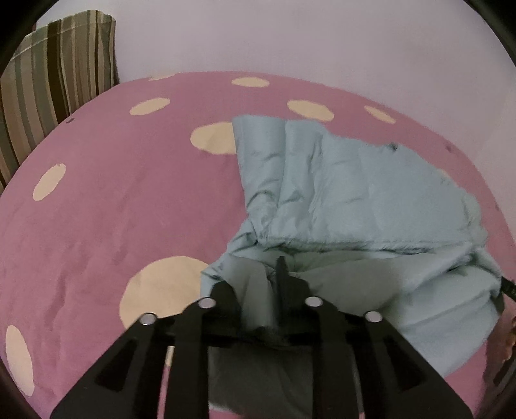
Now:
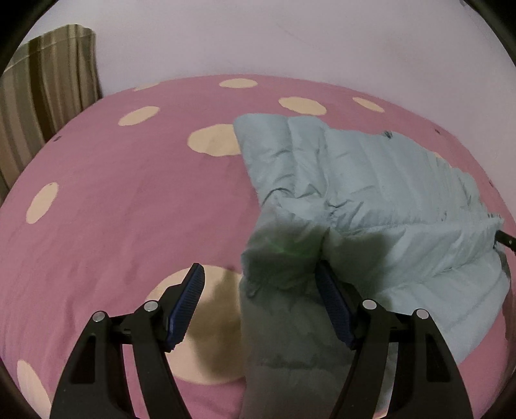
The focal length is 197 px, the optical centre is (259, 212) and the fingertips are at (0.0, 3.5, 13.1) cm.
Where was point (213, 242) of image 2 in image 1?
[196, 235]
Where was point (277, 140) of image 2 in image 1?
[270, 144]
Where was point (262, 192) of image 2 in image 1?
[248, 193]
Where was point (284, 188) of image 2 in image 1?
[269, 192]
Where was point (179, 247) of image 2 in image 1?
[165, 237]
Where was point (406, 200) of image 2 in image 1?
[394, 216]
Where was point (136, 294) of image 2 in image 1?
[121, 276]
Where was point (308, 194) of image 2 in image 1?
[293, 199]
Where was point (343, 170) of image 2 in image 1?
[334, 179]
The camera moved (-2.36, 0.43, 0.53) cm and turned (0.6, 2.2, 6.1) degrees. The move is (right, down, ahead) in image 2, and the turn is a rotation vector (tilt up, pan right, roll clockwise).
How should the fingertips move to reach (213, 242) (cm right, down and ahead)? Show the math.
In image 1: (196, 235)
Lens distortion: too large to triangulate
Depth ~ 17.8 cm
Right of the camera ~ -4.3 cm
Down from the camera ~ 2.8 cm
Offset = (right, down, depth) - fingertips = (-4.3, 2.8, 17.8) - (0.0, 3.5, 13.1) = (-4.3, -0.7, 4.7) cm
Between the fingers? no
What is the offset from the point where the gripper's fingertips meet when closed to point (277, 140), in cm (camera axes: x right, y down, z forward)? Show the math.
In image 1: (270, 144)
Lens distortion: small
Without the rotation = (270, 144) rotated by (-0.6, -2.2, -6.1) degrees = (255, 146)
Parallax in x = 255 - 277 = -22 px
Pixels from centre = 255 - 259 = -4 px
Depth = (focal length * move right - pixels from centre * move ahead) / parallax = (197 * (-2.36) - (-4) * 0.53) / (-22) = (-464.92 - (-2.12)) / (-22) = -462.8 / (-22) = 21.0 cm
Right of the camera ~ 2.0 cm
Down from the camera ~ -8.1 cm
Offset = (right, down, depth) - fingertips = (2.0, -8.1, 21.0) - (0.0, 3.5, 13.1) = (2.0, -11.6, 7.9) cm
Between the fingers? no
